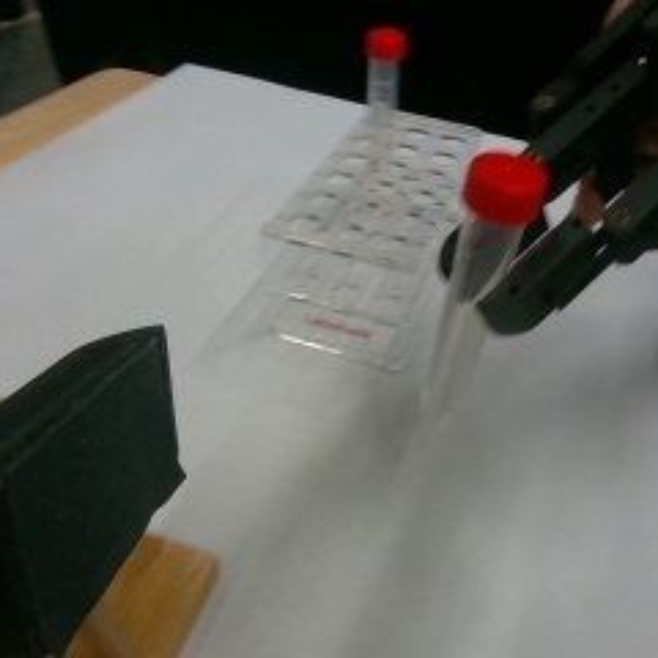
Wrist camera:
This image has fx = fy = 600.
Query: Width across the red cap at (508, 179), please.
Result: 20 millimeters
